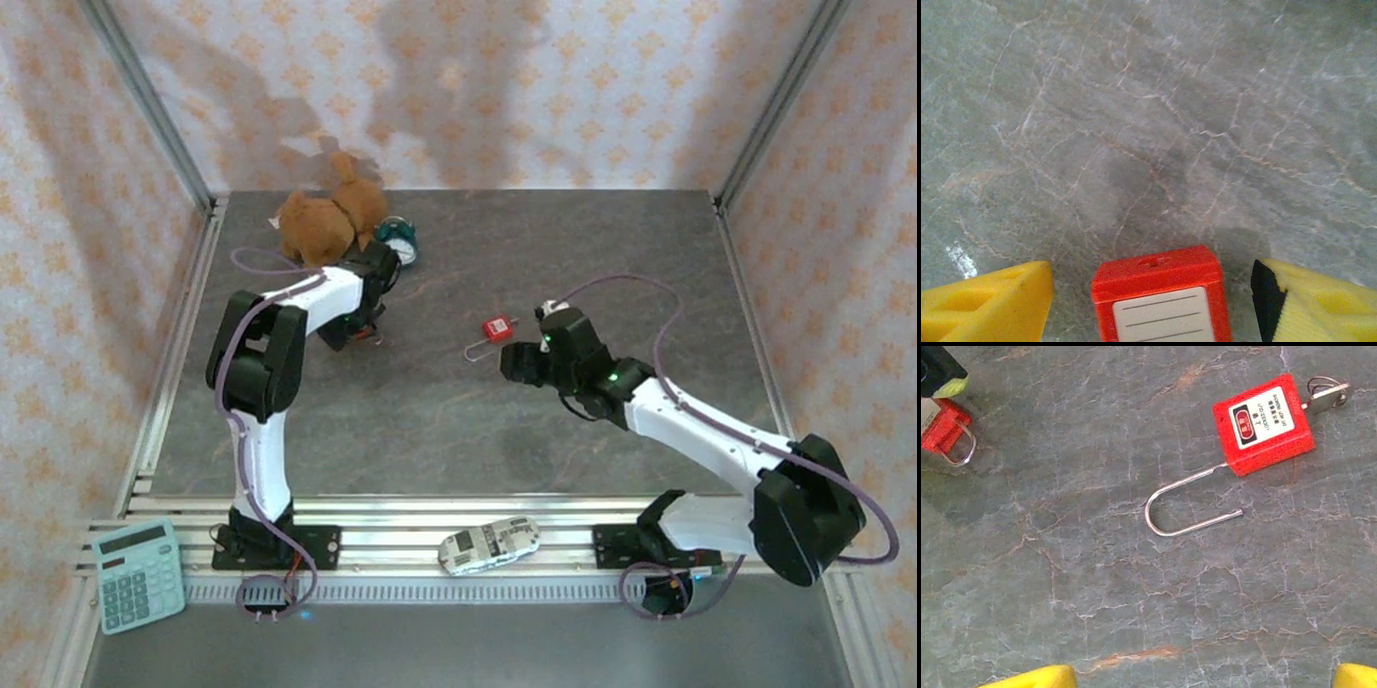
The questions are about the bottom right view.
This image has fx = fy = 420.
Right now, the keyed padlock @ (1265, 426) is 0.151m from the gripper tips.
